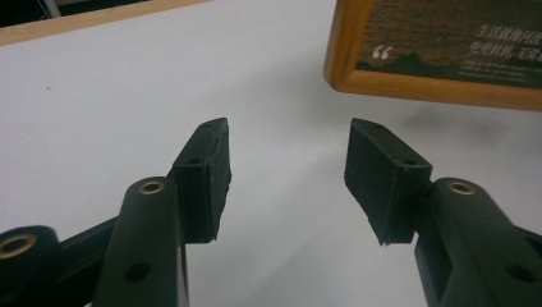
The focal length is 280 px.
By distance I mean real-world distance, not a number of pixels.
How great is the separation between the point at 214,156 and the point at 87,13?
370 mm

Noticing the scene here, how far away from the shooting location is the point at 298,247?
0.502 ft

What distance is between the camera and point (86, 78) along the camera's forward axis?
9.63 inches

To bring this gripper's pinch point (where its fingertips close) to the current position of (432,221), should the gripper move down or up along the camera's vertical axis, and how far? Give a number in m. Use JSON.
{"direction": "down", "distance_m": 0.023}

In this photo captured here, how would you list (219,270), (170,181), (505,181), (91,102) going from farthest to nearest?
(91,102)
(505,181)
(219,270)
(170,181)

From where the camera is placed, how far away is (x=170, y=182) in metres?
0.08

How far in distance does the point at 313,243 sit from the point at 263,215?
0.03 meters

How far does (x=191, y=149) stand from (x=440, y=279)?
0.250 feet

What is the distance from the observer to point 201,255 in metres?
0.15

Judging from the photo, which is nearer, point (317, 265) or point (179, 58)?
point (317, 265)

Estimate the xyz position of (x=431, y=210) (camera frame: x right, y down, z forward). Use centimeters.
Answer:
(4.4, 1.6, 7.6)

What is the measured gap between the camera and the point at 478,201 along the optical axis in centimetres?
7.1

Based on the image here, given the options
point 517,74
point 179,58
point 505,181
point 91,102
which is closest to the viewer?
point 517,74

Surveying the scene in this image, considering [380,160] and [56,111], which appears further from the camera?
[56,111]

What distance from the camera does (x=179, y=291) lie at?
5.0cm

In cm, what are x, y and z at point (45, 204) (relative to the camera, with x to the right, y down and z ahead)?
(-13.0, 2.9, 15.8)

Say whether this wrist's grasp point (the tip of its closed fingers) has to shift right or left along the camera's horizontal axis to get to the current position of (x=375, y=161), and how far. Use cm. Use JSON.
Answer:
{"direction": "right", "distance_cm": 3.0}

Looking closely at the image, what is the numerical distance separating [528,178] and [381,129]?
18.1 centimetres

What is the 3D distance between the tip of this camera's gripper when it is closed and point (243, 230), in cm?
7.2

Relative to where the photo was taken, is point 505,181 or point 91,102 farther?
point 91,102

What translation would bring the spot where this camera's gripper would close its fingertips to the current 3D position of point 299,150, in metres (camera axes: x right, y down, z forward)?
(0.016, 0.002, 0.097)

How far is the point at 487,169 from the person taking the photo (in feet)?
0.67

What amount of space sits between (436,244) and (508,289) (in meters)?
0.02

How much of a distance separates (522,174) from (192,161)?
24.4 centimetres

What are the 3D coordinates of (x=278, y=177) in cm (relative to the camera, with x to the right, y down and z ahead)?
(0.5, 1.6, 18.6)

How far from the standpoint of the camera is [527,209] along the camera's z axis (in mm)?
183

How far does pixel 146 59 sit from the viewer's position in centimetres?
27.4
